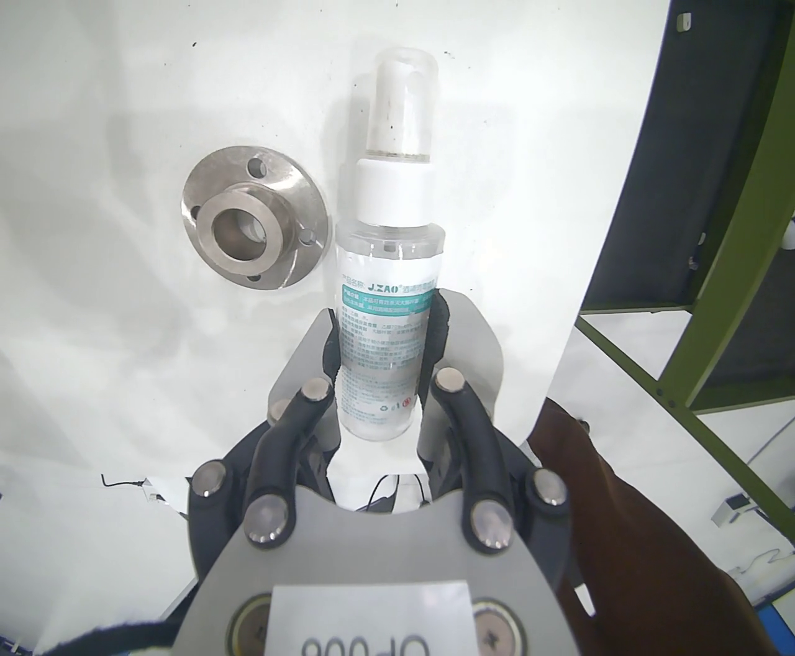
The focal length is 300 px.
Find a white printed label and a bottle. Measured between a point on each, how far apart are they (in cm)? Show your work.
White printed label: pixel (385, 297), depth ~ 9.9 cm
Bottle: pixel (390, 249), depth ~ 9.1 cm
Offset in the image plane ~ 1.4 cm
Depth offset = 9.9 - 9.1 = 0.8 cm
Distance = sqrt(offset in the image plane**2 + depth offset**2) = sqrt(1.4**2 + 0.8**2) = 1.6 cm
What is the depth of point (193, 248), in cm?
12.9
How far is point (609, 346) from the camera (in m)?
0.539
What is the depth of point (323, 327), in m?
0.119
